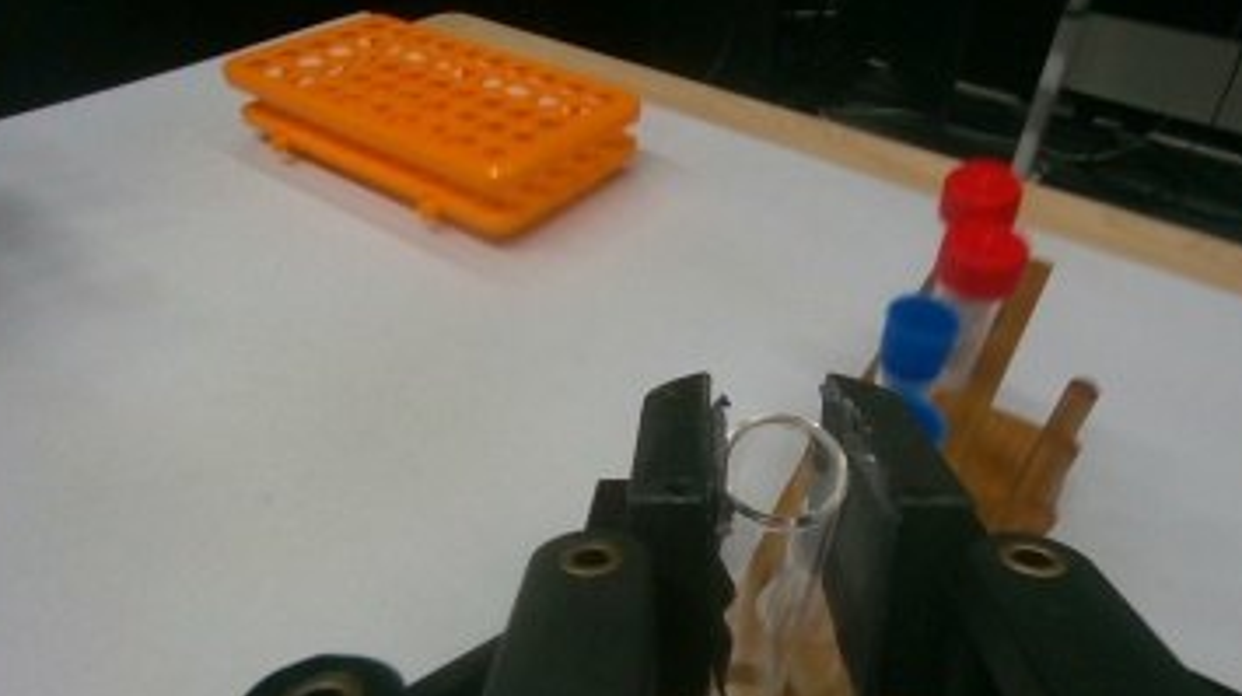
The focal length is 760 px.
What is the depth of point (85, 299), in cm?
36.9
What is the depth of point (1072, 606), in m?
0.063
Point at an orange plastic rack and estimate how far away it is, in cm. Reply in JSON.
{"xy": [467, 127], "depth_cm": 41.1}
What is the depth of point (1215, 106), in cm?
146.6
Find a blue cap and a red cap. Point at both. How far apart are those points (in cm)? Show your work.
Blue cap: at (921, 327), depth ≈ 17.4 cm
Red cap: at (984, 250), depth ≈ 18.0 cm
Difference across the image ≈ 2.5 cm
Depth difference = 18.0 - 17.4 = 0.6 cm
Distance = sqrt(difference across the image^2 + depth difference^2) = sqrt(2.5^2 + 0.6^2) = 2.6 cm
